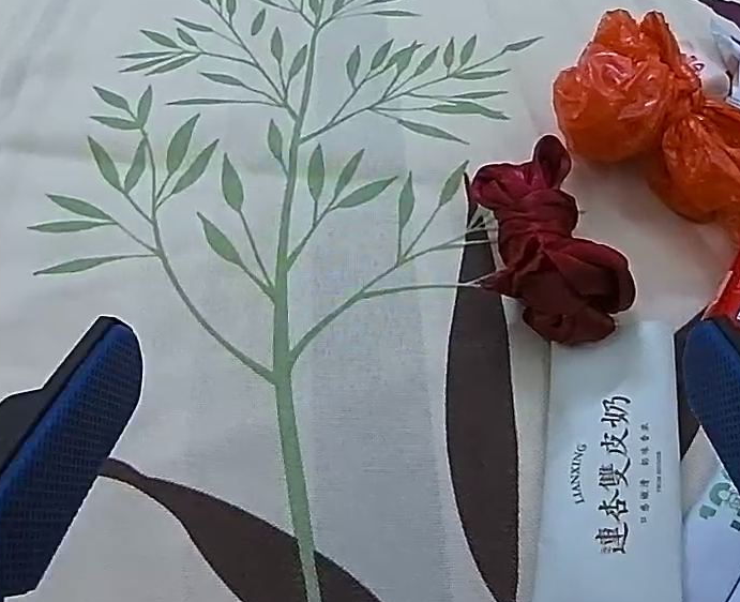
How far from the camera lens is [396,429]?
0.172 metres

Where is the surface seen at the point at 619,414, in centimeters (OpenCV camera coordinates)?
(6.2, 3.1, 15.9)

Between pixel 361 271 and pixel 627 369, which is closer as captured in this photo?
pixel 627 369

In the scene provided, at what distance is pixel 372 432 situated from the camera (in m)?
0.171

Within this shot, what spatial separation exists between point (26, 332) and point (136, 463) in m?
0.057

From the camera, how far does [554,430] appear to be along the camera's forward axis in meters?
0.165

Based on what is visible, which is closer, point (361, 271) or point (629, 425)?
point (629, 425)

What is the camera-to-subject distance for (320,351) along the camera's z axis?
184 millimetres

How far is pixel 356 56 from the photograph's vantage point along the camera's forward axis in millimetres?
253

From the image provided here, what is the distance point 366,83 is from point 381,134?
0.030 meters

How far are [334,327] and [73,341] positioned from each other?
78 millimetres

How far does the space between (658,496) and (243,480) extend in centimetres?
10.1

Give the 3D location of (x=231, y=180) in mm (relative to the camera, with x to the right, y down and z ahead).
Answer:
(-47, -39, 218)

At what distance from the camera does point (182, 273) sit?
7.76 inches

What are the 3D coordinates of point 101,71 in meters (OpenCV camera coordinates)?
(-0.116, -0.091, 0.251)

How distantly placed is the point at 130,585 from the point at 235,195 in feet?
0.418

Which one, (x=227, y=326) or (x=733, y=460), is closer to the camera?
(x=733, y=460)

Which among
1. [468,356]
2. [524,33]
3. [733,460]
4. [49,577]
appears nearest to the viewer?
[733,460]

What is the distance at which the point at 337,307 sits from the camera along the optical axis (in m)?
0.191

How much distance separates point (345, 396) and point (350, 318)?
0.024 m

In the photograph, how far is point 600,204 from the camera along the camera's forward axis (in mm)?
209

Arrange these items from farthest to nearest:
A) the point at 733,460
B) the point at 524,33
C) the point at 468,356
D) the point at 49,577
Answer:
the point at 524,33 → the point at 468,356 → the point at 49,577 → the point at 733,460

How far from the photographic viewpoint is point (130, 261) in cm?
19.9
